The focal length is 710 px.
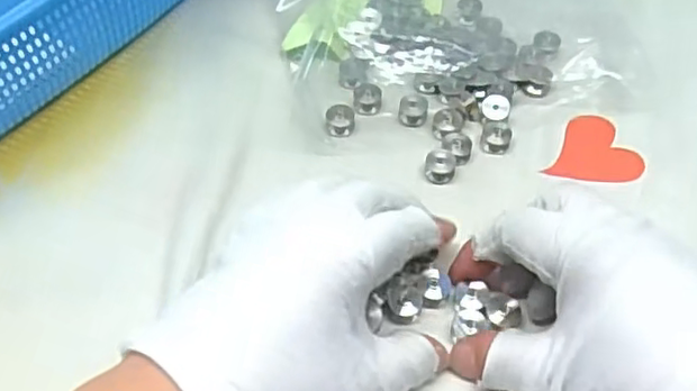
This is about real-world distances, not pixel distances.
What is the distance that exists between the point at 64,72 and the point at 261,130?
106 mm

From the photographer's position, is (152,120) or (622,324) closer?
(622,324)

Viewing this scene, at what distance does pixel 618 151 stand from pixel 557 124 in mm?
33

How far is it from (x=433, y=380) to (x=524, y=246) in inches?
2.62

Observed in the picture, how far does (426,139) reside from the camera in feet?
1.201

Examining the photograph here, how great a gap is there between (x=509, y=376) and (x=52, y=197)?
0.745 feet

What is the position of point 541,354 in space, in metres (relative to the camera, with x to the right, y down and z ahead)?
(0.071, 0.059, 0.264)

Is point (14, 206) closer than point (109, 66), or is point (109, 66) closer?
point (14, 206)

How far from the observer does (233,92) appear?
0.380 metres

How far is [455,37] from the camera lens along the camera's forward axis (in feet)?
1.282

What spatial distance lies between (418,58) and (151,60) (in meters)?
0.154

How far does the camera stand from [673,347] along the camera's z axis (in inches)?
9.04

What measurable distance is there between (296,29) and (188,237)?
5.44 inches

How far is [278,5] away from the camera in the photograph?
1.315 feet

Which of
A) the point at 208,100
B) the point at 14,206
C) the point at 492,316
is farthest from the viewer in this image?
the point at 208,100

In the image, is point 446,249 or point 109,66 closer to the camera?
point 446,249

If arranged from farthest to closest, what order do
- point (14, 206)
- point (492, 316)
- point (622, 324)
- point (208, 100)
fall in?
point (208, 100)
point (14, 206)
point (492, 316)
point (622, 324)

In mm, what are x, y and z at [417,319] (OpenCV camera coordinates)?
(30, 54, 311)

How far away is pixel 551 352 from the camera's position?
0.262 metres

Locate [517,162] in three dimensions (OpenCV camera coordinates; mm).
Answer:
(84, -16, 355)

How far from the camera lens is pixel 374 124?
373 millimetres

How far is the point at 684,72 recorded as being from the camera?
0.387 metres

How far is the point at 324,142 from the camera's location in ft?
1.195
